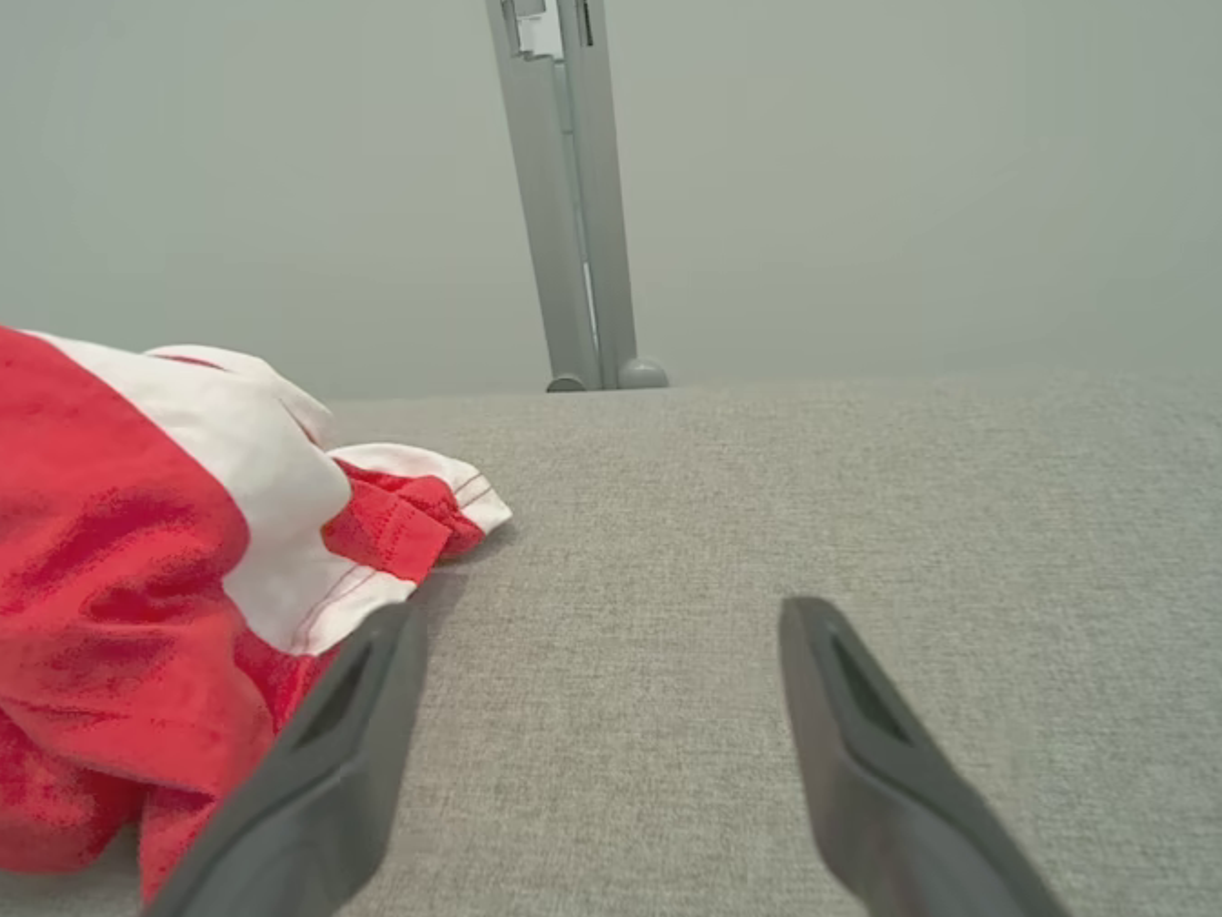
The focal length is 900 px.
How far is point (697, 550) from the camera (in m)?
0.283
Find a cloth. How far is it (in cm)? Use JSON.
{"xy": [68, 597], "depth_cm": 17.9}
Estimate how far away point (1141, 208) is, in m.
0.580
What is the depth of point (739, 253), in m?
0.655
